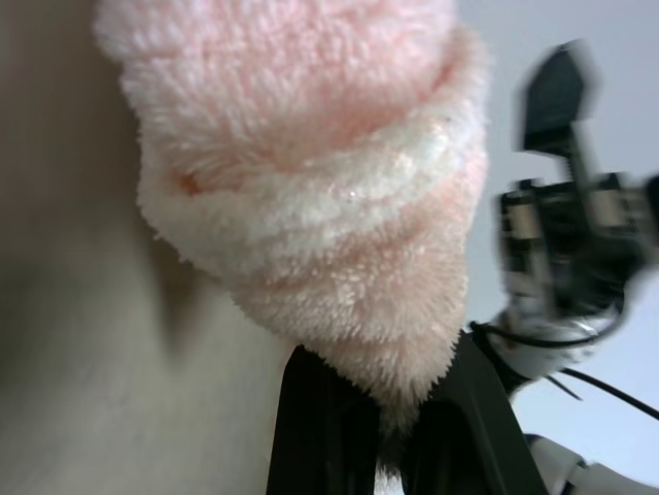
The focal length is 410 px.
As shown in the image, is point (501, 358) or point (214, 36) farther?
point (501, 358)

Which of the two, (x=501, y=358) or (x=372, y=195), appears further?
(x=501, y=358)

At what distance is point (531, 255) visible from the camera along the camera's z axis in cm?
19.5

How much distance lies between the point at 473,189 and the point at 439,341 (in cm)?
2.4

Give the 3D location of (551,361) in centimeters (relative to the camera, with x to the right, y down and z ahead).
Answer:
(15.8, 8.0, 28.5)

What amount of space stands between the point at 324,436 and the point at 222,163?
0.041 meters

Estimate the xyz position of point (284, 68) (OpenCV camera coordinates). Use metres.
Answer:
(-0.006, -0.025, 0.055)

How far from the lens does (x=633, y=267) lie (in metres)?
0.182

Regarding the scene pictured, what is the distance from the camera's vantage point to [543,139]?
0.195m

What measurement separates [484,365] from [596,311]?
0.162m

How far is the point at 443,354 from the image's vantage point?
2.45 inches

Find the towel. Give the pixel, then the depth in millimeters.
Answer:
[310,186], 52 millimeters

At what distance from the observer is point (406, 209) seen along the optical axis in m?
0.056

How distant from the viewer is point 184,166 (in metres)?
0.057

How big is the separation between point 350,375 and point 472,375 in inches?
0.80

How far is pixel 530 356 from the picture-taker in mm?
289

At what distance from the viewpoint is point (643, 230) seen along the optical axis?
0.595 ft

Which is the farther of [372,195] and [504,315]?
[504,315]
